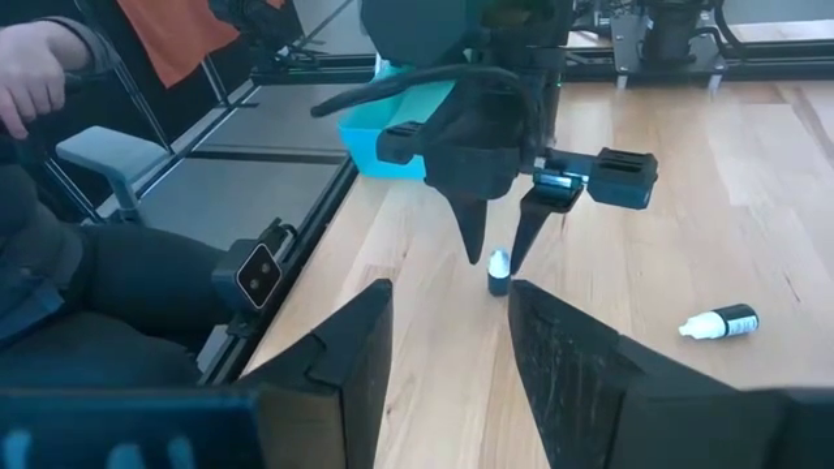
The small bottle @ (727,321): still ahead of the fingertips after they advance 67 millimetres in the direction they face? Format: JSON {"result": true}
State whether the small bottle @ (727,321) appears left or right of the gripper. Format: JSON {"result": "right"}
